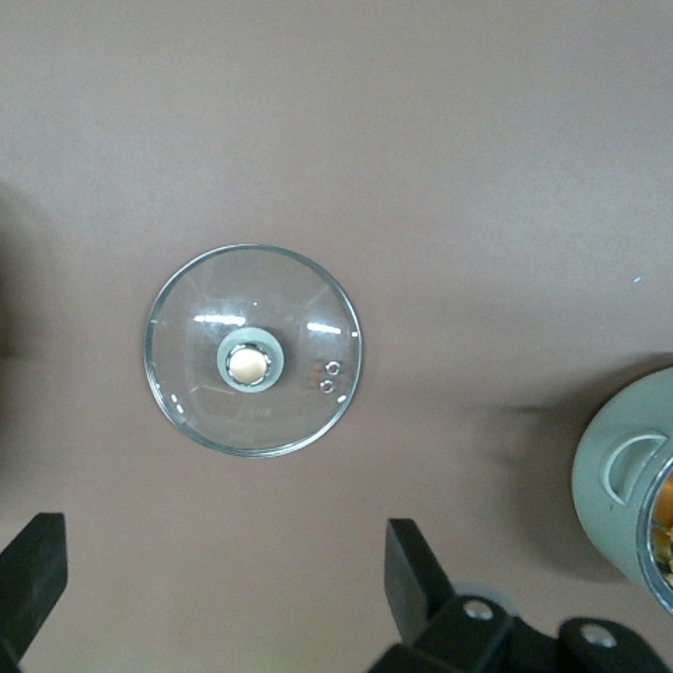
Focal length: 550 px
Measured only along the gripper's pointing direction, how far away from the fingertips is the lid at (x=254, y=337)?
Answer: about 15.9 inches
